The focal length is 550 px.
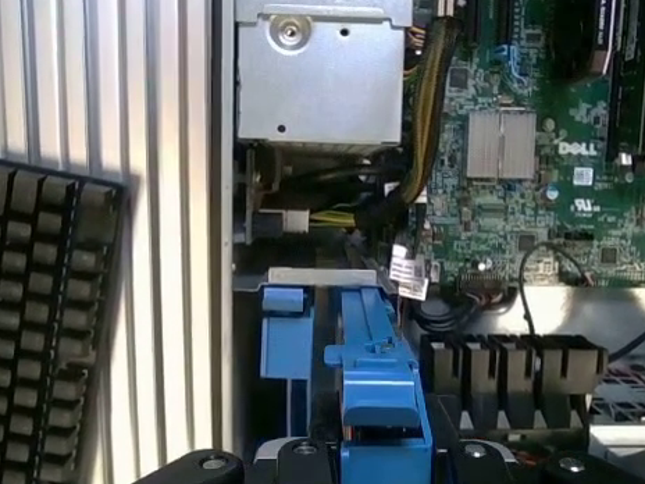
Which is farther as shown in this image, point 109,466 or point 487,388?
point 109,466

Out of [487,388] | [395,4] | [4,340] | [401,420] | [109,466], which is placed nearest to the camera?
[401,420]

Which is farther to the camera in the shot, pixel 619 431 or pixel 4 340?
pixel 4 340

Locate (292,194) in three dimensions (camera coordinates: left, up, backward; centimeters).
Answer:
(1.6, 2.6, -30.0)

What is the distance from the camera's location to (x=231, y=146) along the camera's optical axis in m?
0.207

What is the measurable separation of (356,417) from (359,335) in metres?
0.050

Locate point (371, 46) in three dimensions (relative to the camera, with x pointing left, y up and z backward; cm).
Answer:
(-1.9, 7.4, -20.6)

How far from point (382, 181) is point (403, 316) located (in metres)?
0.099

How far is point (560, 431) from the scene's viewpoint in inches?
11.73

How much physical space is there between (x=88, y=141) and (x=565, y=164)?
0.323 meters

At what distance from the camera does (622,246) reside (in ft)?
1.211

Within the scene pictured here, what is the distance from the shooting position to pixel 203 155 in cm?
37.7

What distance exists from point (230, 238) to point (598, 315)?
0.980 feet

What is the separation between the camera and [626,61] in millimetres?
341

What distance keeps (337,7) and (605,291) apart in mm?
295

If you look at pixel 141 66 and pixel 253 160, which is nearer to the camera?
pixel 253 160

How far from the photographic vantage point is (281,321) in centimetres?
22.8

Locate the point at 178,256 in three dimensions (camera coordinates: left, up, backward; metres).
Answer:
(0.100, -0.010, -0.385)

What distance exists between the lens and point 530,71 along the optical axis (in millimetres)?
353

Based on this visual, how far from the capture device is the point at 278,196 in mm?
290

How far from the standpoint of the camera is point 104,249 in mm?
360

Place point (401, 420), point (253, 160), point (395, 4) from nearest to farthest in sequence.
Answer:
point (401, 420), point (395, 4), point (253, 160)

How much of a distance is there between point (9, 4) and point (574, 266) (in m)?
0.414
